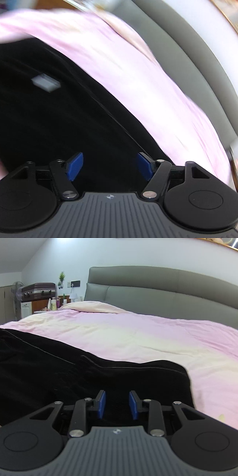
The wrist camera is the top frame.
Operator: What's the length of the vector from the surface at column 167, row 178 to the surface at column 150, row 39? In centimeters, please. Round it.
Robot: Roughly 130cm
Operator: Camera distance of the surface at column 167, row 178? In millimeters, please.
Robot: Roughly 78mm
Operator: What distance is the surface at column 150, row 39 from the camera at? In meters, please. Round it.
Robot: Roughly 1.09m
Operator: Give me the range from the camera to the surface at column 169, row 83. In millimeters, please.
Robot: Roughly 878mm
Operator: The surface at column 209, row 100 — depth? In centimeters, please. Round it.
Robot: Roughly 111cm
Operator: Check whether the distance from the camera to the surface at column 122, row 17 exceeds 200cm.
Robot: No
